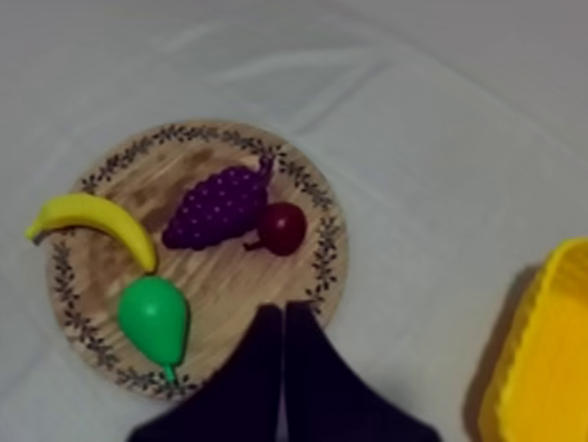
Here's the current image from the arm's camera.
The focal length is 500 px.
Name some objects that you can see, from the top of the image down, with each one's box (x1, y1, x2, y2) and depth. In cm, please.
- round wooden board: [48, 121, 348, 400]; 46.3 cm
- purple toy grapes: [162, 157, 273, 251]; 45.3 cm
- yellow toy banana: [26, 193, 157, 272]; 45.9 cm
- red toy cherry: [244, 202, 307, 256]; 45.1 cm
- green toy pear: [118, 276, 189, 383]; 39.3 cm

